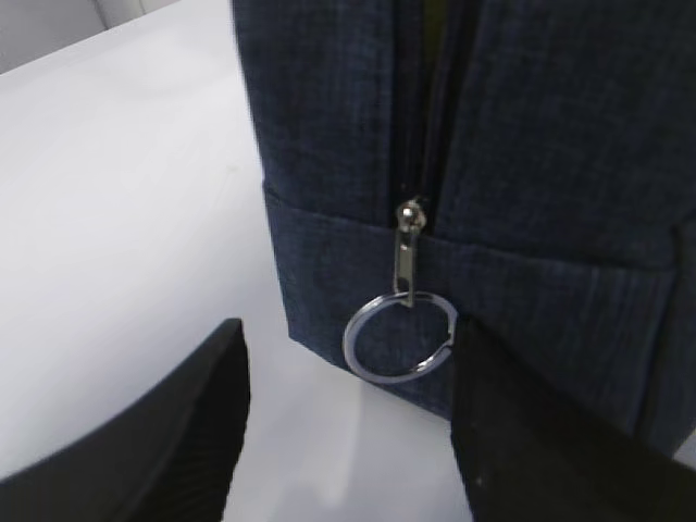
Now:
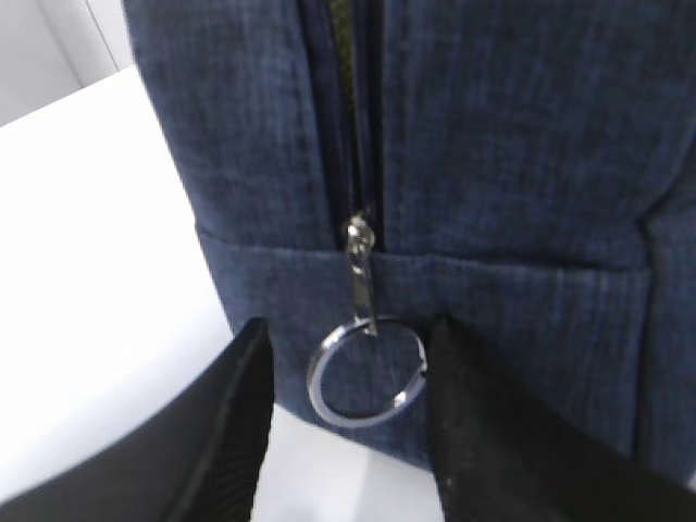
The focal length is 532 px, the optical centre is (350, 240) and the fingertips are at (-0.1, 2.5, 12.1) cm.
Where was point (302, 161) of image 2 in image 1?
[372, 141]
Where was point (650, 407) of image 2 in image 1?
[658, 386]
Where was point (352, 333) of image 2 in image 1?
[390, 302]
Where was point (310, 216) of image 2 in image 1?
[370, 192]
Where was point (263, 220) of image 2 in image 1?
[326, 190]
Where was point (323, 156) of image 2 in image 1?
[392, 139]
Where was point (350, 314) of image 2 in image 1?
[392, 285]
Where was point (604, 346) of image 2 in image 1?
[626, 335]
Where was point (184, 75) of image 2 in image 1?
[277, 54]
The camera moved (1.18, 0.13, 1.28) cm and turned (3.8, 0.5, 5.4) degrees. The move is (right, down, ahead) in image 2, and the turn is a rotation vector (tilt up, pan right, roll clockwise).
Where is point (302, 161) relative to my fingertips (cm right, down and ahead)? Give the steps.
Match in image 1: (372, 141)
Lens distortion: small
With the camera's turn undone = (372, 141) rotated by (-3.8, -0.5, -5.4) degrees = (359, 176)
Parallax in x = 359 − 302 = 57 px
Pixels from centre = 359 − 350 = 9 px
Depth = (focal length × move right − pixels from centre × move ahead) / parallax = (532 × 1.18 − 9 × 1.28) / 57 = (627.76 − 11.52) / 57 = 616.24 / 57 = 10.8 cm
Right of the camera = (x − centre x) × depth / focal length = (302 − 350) × 10.8 / 532 = -1.0 cm
Down from the camera = (y − centre y) × depth / focal length = (161 − 240) × 10.8 / 532 = -1.6 cm
From the fingertips = (right, down, depth) − fingertips = (-1.0, -1.6, 10.8) − (-0.1, 2.5, 12.1) = (-0.9, -4.1, -1.3) cm
Between the fingers? no
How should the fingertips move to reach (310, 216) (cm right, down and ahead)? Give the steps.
Match in image 1: (370, 192)
Lens distortion: small
With the camera's turn undone = (370, 192) rotated by (-3.8, -0.5, -5.4) degrees = (362, 226)
Parallax in x = 362 − 310 = 52 px
Pixels from centre = 362 − 350 = 12 px
Depth = (focal length × move right − pixels from centre × move ahead) / parallax = (532 × 1.18 − 12 × 1.28) / 52 = (627.76 − 15.36) / 52 = 612.4 / 52 = 11.8 cm
Right of the camera = (x − centre x) × depth / focal length = (310 − 350) × 11.8 / 532 = -0.9 cm
Down from the camera = (y − centre y) × depth / focal length = (216 − 240) × 11.8 / 532 = -0.5 cm
From the fingertips = (right, down, depth) − fingertips = (-0.9, -0.5, 11.8) − (-0.1, 2.5, 12.1) = (-0.8, -3.0, -0.3) cm
Between the fingers? no
